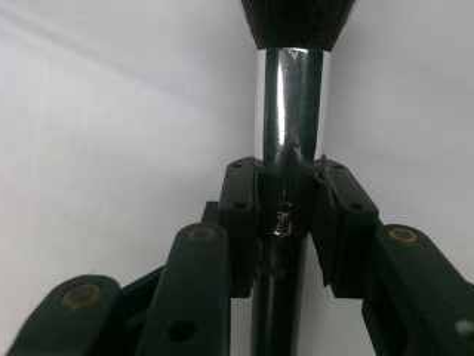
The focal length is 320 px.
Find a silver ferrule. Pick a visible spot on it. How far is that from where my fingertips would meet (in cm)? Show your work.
Where the fingertips would meet: pixel (284, 196), depth: about 11.2 cm
Silver ferrule: pixel (292, 68), depth: about 7.8 cm
Forward = object depth - fingertip depth = 7.8 - 11.2 = -3.4 cm
Right of the fingertips: about -0.1 cm
Down from the fingertips: about -3.3 cm
Total distance = sqrt(forward^2 + right^2 + down^2) = sqrt((-3.4)^2 + (-0.1)^2 + (-3.3)^2) = 4.7 cm
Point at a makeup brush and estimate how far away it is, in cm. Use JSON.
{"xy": [296, 25], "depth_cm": 7.9}
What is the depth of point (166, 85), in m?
0.118
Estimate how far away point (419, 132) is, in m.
0.117
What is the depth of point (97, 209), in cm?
12.7
